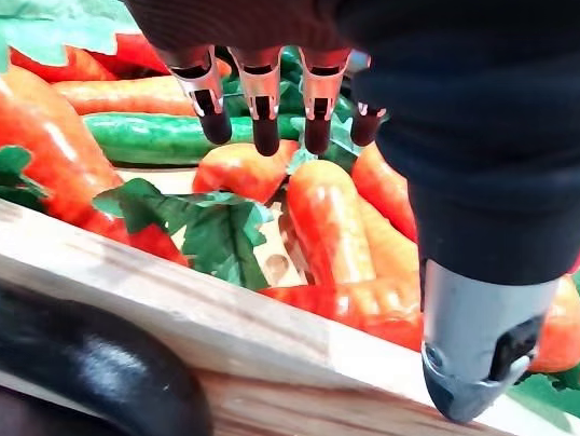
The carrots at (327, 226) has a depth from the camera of 18 cm.
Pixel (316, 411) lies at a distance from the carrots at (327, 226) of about 10 cm.
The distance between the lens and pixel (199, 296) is 9 cm.
